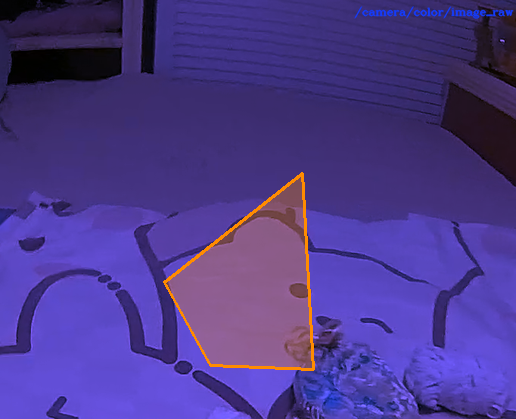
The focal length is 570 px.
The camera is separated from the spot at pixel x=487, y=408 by 14.1in.
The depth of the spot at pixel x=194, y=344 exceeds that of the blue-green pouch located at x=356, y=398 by 3.1in.
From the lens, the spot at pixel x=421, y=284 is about 20.8in away.
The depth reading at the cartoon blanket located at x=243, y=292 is 18.7in.
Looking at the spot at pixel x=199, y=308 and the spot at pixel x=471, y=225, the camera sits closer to the spot at pixel x=199, y=308.
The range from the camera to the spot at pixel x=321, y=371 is 13.6in.
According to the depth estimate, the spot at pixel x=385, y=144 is 37.1in from the camera.
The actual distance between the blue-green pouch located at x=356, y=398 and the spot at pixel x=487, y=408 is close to 4.3in.
